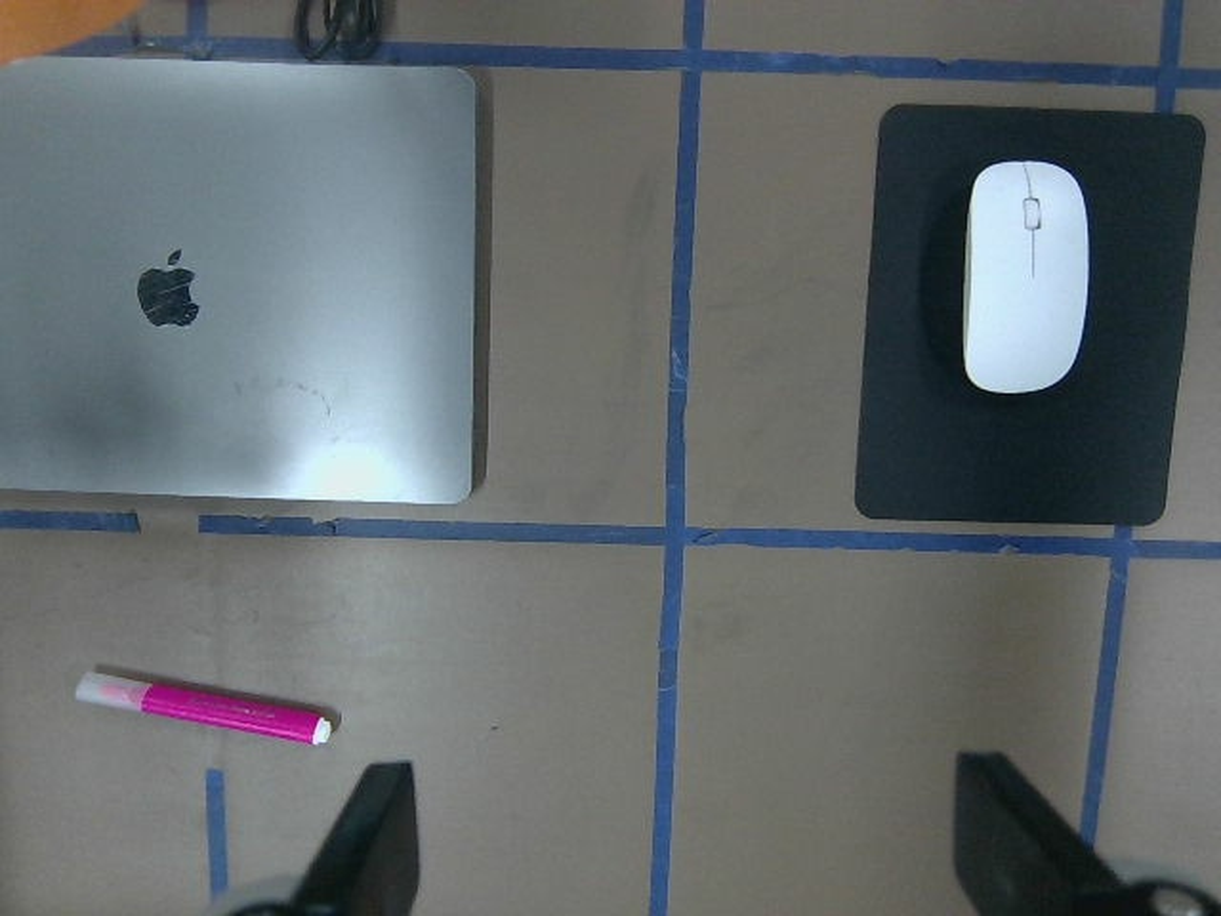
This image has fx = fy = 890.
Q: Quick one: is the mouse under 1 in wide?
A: no
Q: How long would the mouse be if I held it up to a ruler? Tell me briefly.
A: Best guess, 4.3 in.
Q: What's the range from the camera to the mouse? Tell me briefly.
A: About 16.5 in.
